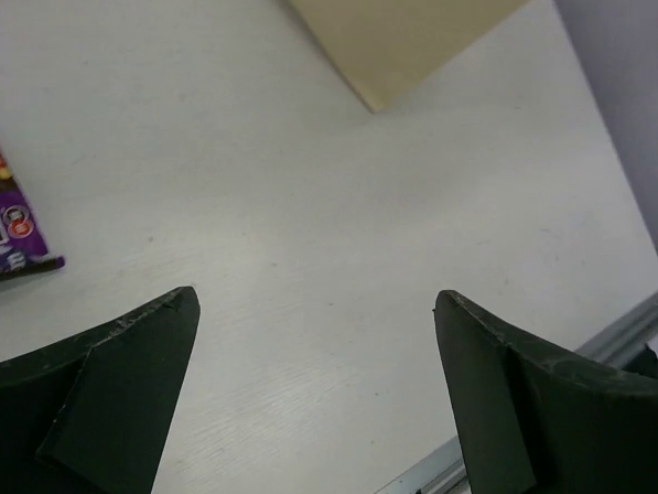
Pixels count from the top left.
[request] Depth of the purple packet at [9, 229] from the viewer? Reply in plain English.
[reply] The purple packet at [9, 229] appears at a camera distance of 256 millimetres.
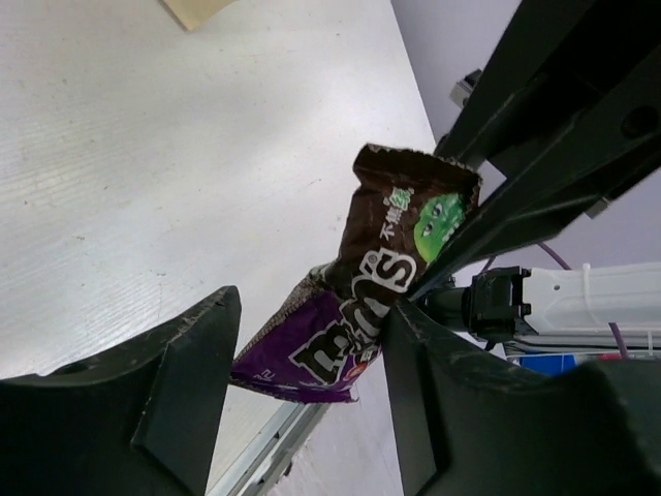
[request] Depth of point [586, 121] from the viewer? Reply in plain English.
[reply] Point [586, 121] appears at a camera distance of 112 millimetres.
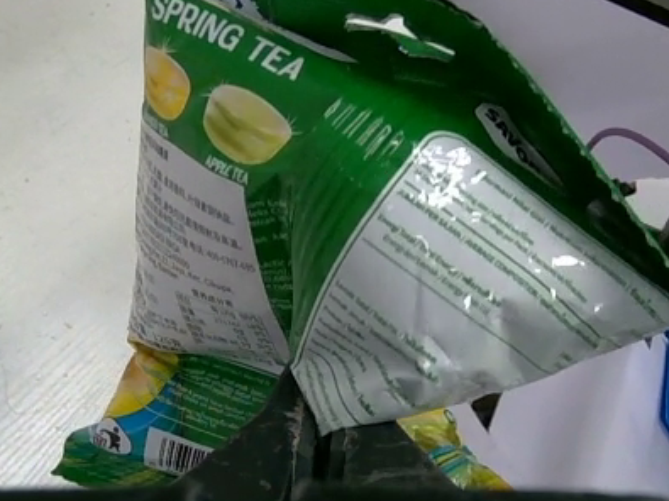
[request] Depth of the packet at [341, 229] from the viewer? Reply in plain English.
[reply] The packet at [341, 229] appears at a camera distance of 103 millimetres.
